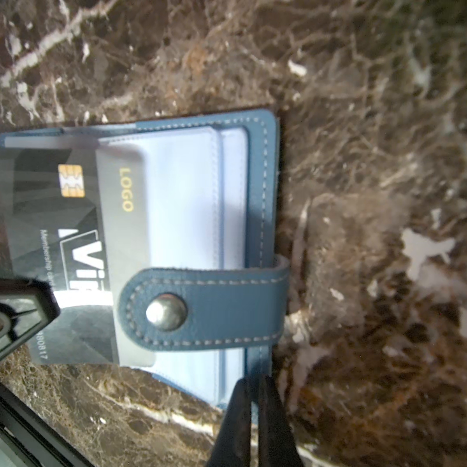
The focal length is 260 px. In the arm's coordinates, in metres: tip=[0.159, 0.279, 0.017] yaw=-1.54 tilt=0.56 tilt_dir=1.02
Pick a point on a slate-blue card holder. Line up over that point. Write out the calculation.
Slate-blue card holder: at (261, 182)
Spot straight below the gripper: (257, 381)
Offset right in the image ~ 0.005 m
Offset up in the image ~ 0.069 m
Image right, in the arm's axes = (cos(yaw), sin(yaw)) = (cos(-1.54), sin(-1.54)) = (0.031, -1.000)
Image up, in the arm's axes = (-sin(yaw), cos(yaw)) = (1.000, 0.031)
Move = offset right * image right + offset up * image up = 0.005 * (0.031, -1.000) + 0.069 * (1.000, 0.031) = (0.069, -0.003) m
Target = tip + move = (0.159, 0.279) + (0.069, -0.003) = (0.228, 0.276) m
Distance to move = sqrt(0.069**2 + (-0.003)**2) = 0.069 m
Lined up to begin with (within 0.02 m)? 0.069 >= 0.02, so no
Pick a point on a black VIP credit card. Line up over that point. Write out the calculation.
Black VIP credit card: at (55, 226)
Spot straight below the gripper: (257, 381)
Offset right in the image ~ -0.078 m
Offset up in the image ~ 0.054 m
Image right, in the arm's axes = (cos(yaw), sin(yaw)) = (cos(-1.54), sin(-1.54)) = (0.031, -1.000)
Image up, in the arm's axes = (-sin(yaw), cos(yaw)) = (1.000, 0.031)
Move = offset right * image right + offset up * image up = -0.078 * (0.031, -1.000) + 0.054 * (1.000, 0.031) = (0.052, 0.080) m
Target = tip + move = (0.159, 0.279) + (0.052, 0.080) = (0.211, 0.359) m
Distance to move = sqrt(0.052**2 + 0.080**2) = 0.095 m
Lined up to begin with (within 0.02 m)? 0.095 >= 0.02, so no
